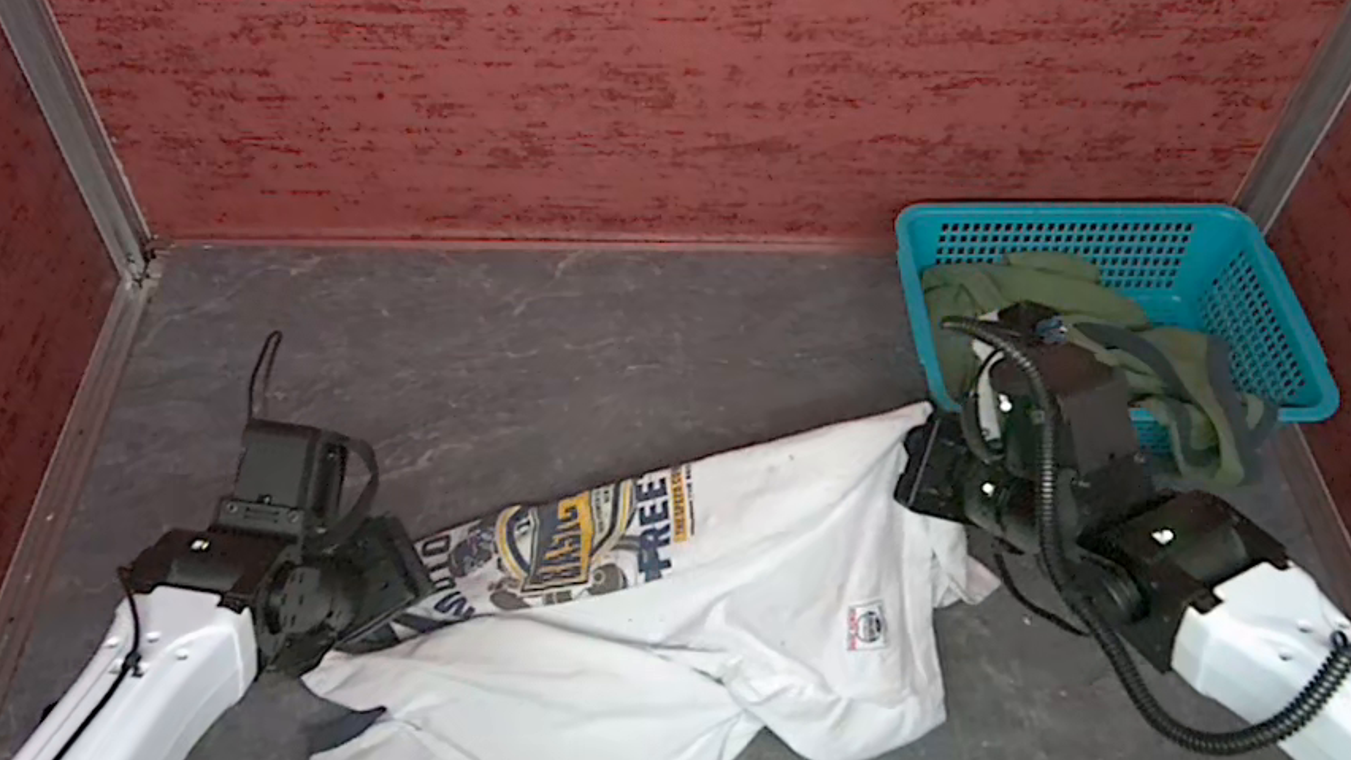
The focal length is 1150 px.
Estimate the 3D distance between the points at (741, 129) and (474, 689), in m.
0.598
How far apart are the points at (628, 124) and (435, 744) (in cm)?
61.0
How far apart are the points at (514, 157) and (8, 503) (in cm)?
57.6
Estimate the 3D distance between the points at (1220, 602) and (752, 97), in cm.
70.6
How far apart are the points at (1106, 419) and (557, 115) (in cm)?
67.6
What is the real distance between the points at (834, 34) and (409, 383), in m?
0.523
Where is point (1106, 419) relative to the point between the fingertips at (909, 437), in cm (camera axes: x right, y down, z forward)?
4.8, -2.5, -22.7
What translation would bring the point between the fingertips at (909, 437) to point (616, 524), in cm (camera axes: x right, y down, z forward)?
-21.3, 7.6, 9.3
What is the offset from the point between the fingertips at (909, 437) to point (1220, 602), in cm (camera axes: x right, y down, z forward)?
7.6, 5.8, -29.0
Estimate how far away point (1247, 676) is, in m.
0.533
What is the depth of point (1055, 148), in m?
1.172
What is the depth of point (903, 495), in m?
0.729
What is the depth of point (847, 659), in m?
0.843
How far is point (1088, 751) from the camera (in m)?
0.901
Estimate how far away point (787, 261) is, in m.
1.241
